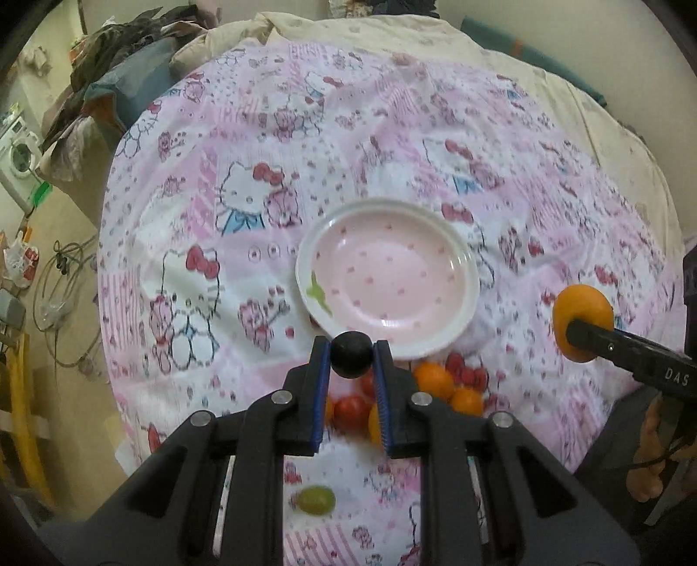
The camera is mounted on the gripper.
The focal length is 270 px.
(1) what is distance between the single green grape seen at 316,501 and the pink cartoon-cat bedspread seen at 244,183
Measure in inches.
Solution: 14.6in or so.
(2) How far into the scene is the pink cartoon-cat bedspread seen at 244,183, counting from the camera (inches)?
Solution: I'd estimate 13.0in.
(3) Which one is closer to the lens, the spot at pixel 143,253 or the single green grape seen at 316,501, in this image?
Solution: The single green grape seen at 316,501 is closer to the camera.
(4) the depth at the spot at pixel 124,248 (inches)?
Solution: Roughly 10.7in.
